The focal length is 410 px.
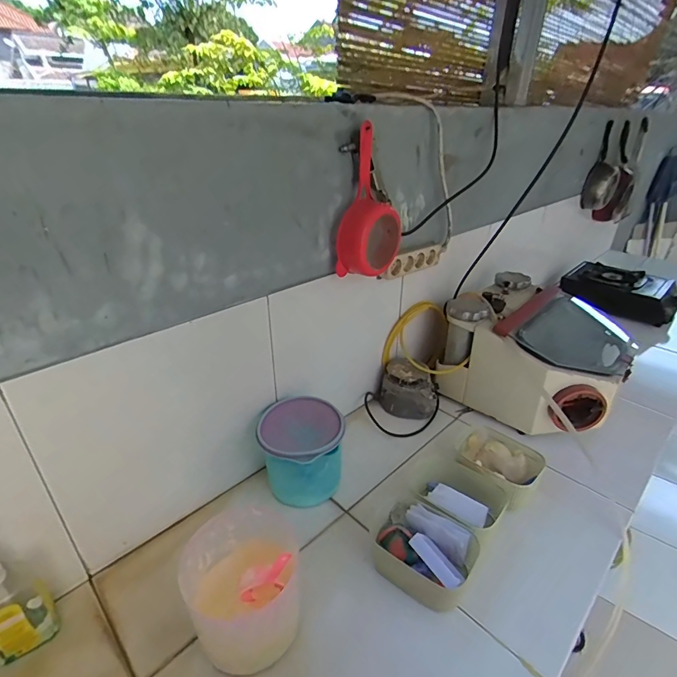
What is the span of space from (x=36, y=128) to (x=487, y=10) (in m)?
1.129

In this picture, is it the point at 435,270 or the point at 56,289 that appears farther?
the point at 435,270

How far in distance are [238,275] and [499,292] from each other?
0.748 meters

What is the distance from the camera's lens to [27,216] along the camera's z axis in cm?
47.1

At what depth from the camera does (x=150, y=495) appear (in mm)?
763

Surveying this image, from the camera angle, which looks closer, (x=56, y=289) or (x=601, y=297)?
(x=56, y=289)

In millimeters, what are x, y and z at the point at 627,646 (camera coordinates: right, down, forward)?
(923, 982, 1307)

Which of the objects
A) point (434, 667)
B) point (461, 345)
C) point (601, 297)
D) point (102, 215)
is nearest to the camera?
point (102, 215)

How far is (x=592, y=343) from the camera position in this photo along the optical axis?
106.1 cm

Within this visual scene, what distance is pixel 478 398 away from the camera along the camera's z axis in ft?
3.384

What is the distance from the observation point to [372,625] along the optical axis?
61.2 cm

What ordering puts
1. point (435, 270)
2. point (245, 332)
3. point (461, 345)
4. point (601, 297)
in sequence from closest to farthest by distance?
point (245, 332) < point (461, 345) < point (435, 270) < point (601, 297)

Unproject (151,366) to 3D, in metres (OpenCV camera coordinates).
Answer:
(-0.357, 0.054, 0.788)

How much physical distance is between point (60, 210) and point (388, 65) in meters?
0.774

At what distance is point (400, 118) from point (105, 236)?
590mm

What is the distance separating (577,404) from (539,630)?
456mm

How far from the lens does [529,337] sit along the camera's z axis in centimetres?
90.9

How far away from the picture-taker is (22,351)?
509 millimetres

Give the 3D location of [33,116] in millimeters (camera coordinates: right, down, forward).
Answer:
(-326, -238, 442)

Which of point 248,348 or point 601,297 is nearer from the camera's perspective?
point 248,348

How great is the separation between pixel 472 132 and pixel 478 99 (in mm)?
181

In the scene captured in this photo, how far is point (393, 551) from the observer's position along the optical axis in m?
0.700

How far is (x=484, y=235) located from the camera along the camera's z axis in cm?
119.9
